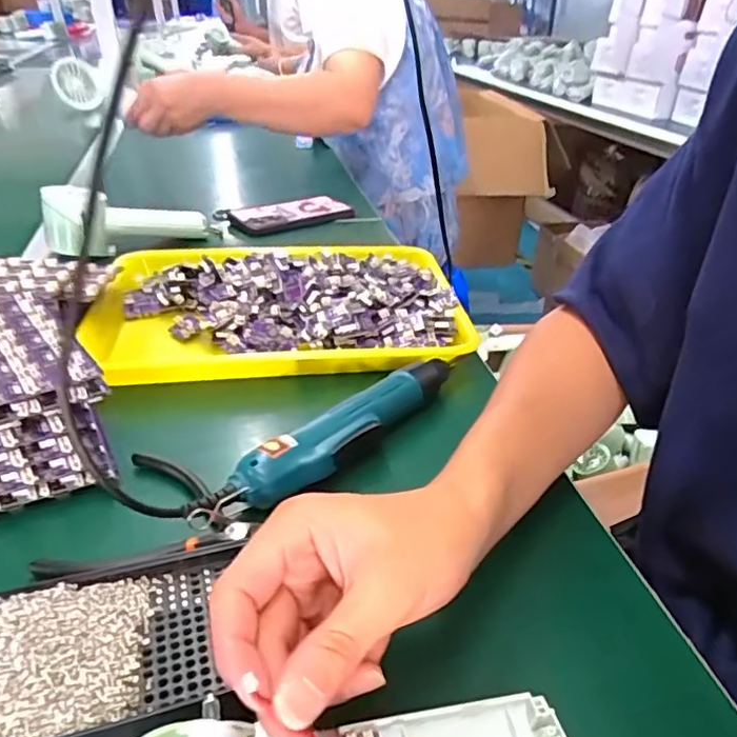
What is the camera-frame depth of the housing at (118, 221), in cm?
73.5
